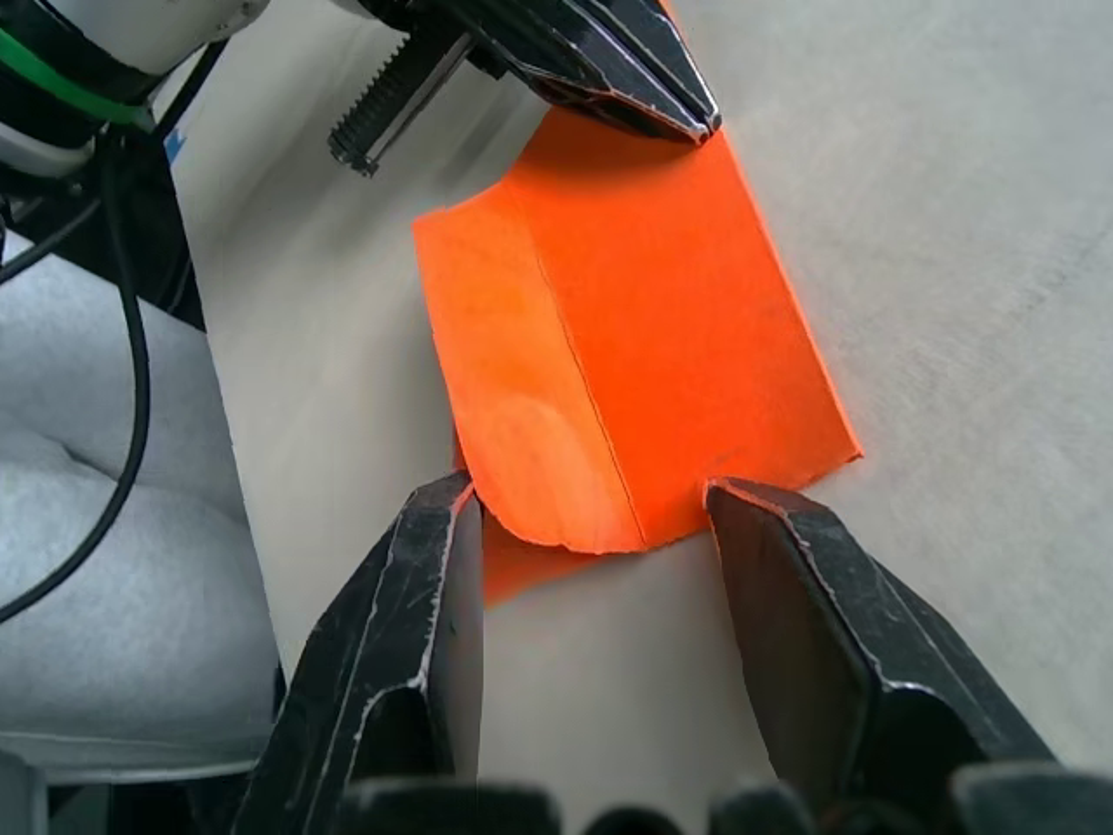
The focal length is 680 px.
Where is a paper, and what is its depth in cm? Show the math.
Position in the image: (628, 355)
Opposite edges: (450, 396), (774, 257)
Size in the image = √((774 − 450)² + (396 − 257)²) = 353 px
True size ≈ 6.0 cm
Depth = focal length × true size ÷ size in the image = 680 × 6.0 ÷ 353 = 11.6 cm
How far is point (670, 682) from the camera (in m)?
0.10
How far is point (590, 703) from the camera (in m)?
0.11
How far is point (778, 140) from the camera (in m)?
0.12
